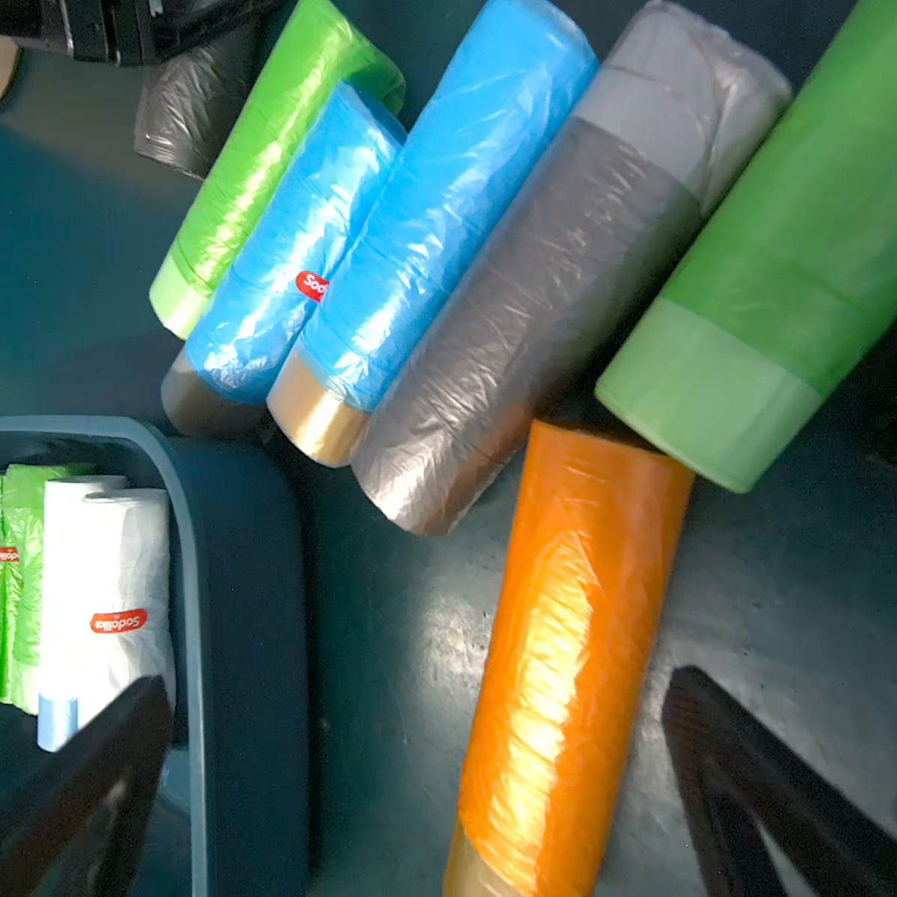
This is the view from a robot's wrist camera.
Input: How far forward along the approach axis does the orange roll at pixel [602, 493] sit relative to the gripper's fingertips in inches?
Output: 1.9 inches.
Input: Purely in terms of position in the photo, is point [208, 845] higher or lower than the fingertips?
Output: Lower.
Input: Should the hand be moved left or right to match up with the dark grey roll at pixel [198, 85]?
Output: Left.
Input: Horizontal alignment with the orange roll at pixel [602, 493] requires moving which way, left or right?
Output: Right.
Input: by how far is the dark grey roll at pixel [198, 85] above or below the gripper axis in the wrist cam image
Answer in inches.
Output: 4.6 inches up.
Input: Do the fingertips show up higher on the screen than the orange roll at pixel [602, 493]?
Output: No.
